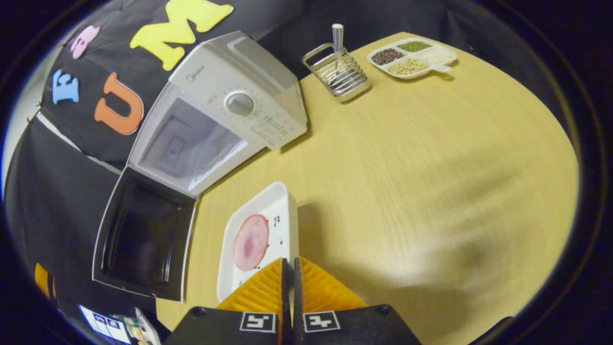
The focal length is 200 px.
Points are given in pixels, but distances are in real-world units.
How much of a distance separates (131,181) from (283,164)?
0.395 metres

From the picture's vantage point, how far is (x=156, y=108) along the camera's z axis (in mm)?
259

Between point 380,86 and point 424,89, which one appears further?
point 380,86

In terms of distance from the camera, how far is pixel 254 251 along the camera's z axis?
20.3 cm

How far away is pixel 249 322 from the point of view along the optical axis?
2.20 inches

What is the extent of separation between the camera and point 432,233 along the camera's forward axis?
0.147 metres

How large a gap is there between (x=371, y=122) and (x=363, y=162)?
0.077 m

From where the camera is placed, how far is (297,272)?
11.7cm

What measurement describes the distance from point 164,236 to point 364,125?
0.525 meters

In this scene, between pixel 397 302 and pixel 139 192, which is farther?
pixel 139 192

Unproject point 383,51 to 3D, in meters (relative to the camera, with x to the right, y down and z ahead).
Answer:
(0.172, -0.290, 0.313)

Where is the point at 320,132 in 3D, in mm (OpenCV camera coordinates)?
(24, -77, 323)

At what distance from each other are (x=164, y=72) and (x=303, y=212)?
29.45 inches

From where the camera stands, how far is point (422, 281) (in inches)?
4.94

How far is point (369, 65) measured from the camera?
0.346 m

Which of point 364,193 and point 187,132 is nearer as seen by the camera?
point 364,193

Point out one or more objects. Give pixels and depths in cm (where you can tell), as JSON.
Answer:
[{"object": "wire utensil rack", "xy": [341, 73]}, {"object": "white plate", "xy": [274, 203], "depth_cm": 22.5}, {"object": "round pink ham slice", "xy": [251, 241], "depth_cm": 21.7}, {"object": "microwave", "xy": [234, 106], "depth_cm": 25.7}]

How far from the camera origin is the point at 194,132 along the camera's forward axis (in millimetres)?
380
